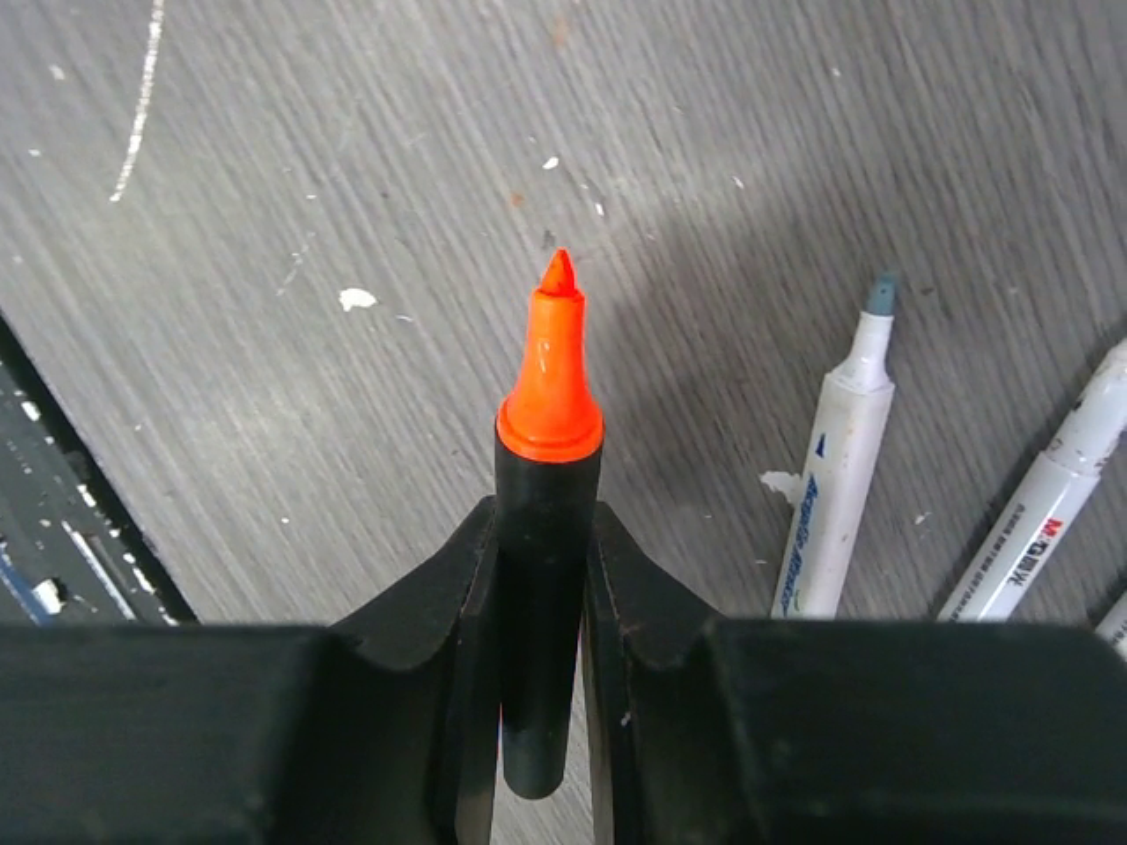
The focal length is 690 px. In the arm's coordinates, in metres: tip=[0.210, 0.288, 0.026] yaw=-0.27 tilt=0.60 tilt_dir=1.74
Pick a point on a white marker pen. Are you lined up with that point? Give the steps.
White marker pen: at (1043, 509)
Going straight down, the gripper lands at: (564, 484)
Gap right in the picture ~ 0.093 m
Gap up in the picture ~ 0.011 m (as if seen from straight overhead; perspective puts the point's pixel below the landing spot)
Picture right, in the arm's axes = (cos(yaw), sin(yaw)) = (cos(-0.27), sin(-0.27)) = (0.964, -0.267)
Picture up, in the arm's axes = (-sin(yaw), cos(yaw)) = (0.267, 0.964)
Move = gap right * picture right + gap up * picture up = 0.093 * (0.964, -0.267) + 0.011 * (0.267, 0.964) = (0.093, -0.014) m
Goal = tip + move = (0.210, 0.288) + (0.093, -0.014) = (0.303, 0.274) m
Length of the move = sqrt(0.093**2 + (-0.014)**2) = 0.094 m
Lined up (within 0.02 m)? 0.094 >= 0.02, so no
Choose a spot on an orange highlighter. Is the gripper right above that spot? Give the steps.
Orange highlighter: at (550, 421)
Going straight down, the gripper lands at: (564, 484)
Gap right in the picture ~ 0.013 m (as if seen from straight overhead; perspective puts the point's pixel left of the landing spot)
Gap up in the picture ~ 0.035 m
Picture right, in the arm's axes = (cos(yaw), sin(yaw)) = (cos(-0.27), sin(-0.27)) = (0.964, -0.267)
Picture up, in the arm's axes = (-sin(yaw), cos(yaw)) = (0.267, 0.964)
Move = gap right * picture right + gap up * picture up = 0.013 * (0.964, -0.267) + 0.035 * (0.267, 0.964) = (0.022, 0.030) m
Goal = tip + move = (0.210, 0.288) + (0.022, 0.030) = (0.232, 0.318) m
Length of the move = sqrt(0.022**2 + 0.030**2) = 0.037 m
Lined up (within 0.02 m)? 0.037 >= 0.02, so no
